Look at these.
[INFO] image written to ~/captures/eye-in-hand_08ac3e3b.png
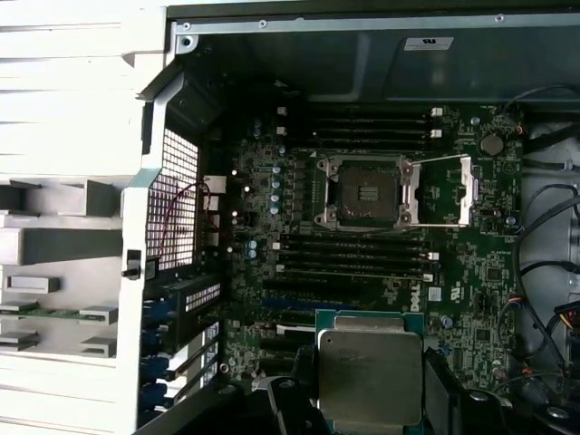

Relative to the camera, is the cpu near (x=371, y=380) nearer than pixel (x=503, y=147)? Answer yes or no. Yes
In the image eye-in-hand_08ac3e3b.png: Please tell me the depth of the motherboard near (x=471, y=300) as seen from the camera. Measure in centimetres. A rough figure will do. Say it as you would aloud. Thirty-three centimetres
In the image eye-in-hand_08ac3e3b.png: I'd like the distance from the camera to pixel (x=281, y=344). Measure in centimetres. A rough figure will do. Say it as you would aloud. Thirty-six centimetres
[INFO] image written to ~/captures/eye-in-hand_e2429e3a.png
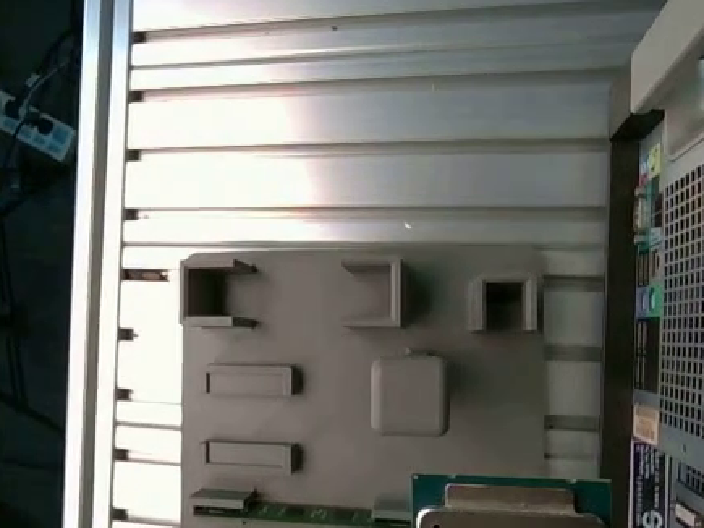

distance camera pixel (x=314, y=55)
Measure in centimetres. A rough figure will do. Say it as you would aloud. Thirty-seven centimetres
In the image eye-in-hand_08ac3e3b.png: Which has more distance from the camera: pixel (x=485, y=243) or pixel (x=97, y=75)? Pixel (x=97, y=75)
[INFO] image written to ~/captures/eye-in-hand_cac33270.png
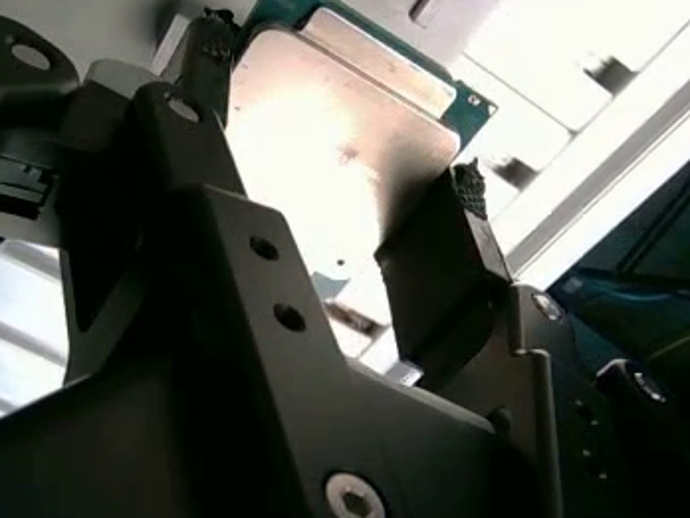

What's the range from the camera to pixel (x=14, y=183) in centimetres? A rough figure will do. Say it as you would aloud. Eleven centimetres
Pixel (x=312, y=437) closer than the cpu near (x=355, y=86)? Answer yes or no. Yes
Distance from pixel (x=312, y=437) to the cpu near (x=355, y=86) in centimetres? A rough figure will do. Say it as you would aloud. Nine centimetres
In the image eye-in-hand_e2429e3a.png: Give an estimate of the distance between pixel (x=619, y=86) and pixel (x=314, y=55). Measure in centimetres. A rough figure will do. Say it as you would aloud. Sixteen centimetres
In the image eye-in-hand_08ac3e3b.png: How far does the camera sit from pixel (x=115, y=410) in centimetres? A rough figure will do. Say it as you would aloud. Twenty-three centimetres
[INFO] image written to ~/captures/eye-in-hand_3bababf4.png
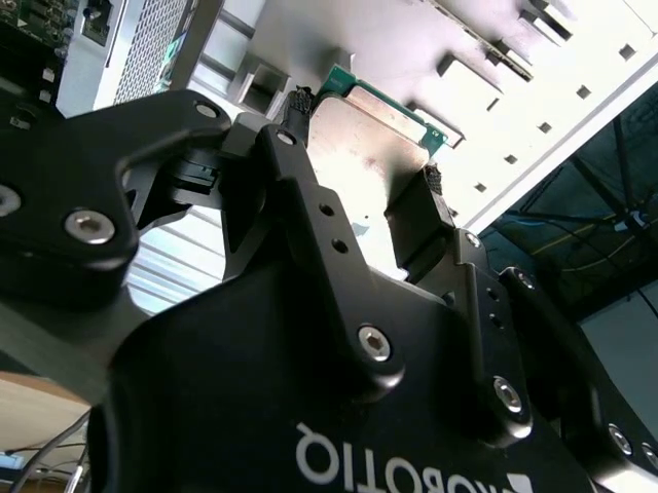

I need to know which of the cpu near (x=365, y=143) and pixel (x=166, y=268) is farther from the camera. Pixel (x=166, y=268)
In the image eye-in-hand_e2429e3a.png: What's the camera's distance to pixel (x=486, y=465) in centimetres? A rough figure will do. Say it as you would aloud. Thirty-two centimetres
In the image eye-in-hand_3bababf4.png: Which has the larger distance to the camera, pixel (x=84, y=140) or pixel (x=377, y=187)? Pixel (x=377, y=187)
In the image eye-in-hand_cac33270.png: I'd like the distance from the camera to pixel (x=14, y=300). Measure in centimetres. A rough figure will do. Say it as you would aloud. Twenty-eight centimetres
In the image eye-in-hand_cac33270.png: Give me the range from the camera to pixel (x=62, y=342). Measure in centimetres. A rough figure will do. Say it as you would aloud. Thirty centimetres
